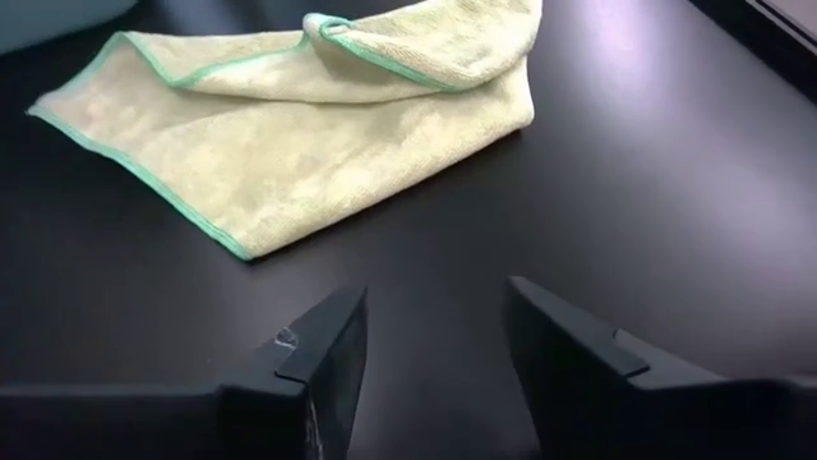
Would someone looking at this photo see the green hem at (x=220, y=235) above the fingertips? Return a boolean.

true

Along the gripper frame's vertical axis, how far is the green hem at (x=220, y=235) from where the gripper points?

3.7 centimeters down

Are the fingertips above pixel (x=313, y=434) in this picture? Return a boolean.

true

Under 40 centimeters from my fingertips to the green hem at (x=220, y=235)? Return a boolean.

true

